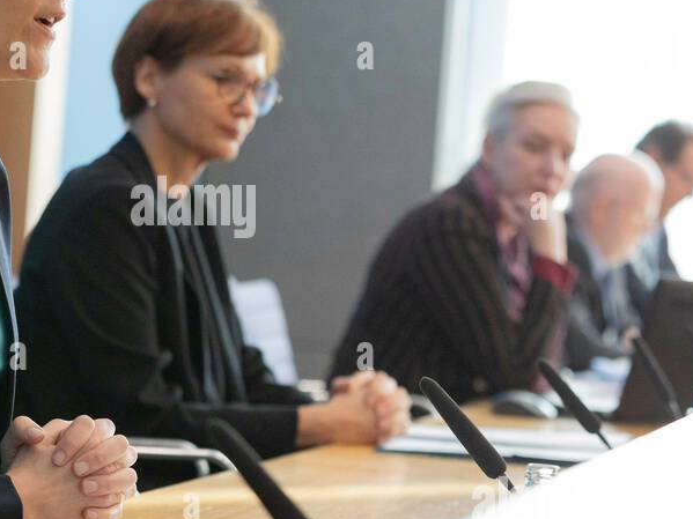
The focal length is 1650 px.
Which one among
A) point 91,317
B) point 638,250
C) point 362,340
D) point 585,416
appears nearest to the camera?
point 585,416

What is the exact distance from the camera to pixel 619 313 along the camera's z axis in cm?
557

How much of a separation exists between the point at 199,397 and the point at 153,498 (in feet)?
2.43

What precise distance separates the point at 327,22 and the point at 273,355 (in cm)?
304

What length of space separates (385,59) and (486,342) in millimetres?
3367

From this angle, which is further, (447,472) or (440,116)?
(440,116)

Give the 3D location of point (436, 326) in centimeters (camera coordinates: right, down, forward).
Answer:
(20, 15, 366)

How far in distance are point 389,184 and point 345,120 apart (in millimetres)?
318

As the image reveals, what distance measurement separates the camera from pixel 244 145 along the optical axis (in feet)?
22.3

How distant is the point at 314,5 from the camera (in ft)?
22.5

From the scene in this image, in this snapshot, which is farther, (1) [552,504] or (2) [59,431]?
(2) [59,431]

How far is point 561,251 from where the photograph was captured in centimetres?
404

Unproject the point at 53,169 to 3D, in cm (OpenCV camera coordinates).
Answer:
(-94, -29, 524)

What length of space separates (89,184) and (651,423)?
1.29m

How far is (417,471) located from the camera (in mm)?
2461

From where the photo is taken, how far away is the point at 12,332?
73.0 inches

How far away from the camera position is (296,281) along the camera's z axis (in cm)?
686

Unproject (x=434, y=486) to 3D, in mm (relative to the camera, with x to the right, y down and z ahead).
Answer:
(120, 312, 2292)

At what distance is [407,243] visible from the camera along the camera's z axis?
3669 mm

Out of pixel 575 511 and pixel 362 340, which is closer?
pixel 575 511

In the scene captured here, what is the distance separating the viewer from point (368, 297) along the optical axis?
3.70m

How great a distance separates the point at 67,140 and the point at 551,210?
2.17m

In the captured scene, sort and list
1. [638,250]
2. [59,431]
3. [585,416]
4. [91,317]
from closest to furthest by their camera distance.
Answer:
1. [59,431]
2. [585,416]
3. [91,317]
4. [638,250]
